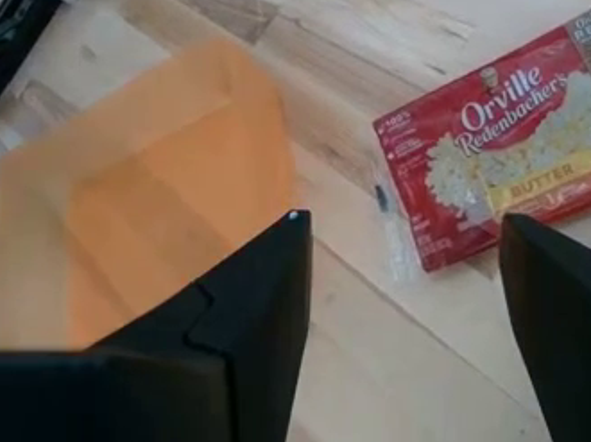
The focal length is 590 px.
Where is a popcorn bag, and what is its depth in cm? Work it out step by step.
Location: (557, 127)
Endpoints: (492, 63), (568, 215)
Size in the image = √((568 − 492)² + (215 − 63)²) = 170 px
Real size ≈ 10.1 cm
Depth = focal length × real size ÷ size in the image = 590 × 10.1 ÷ 170 = 35.1 cm
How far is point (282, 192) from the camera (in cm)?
41.4
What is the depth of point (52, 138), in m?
0.468
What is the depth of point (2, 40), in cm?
62.5
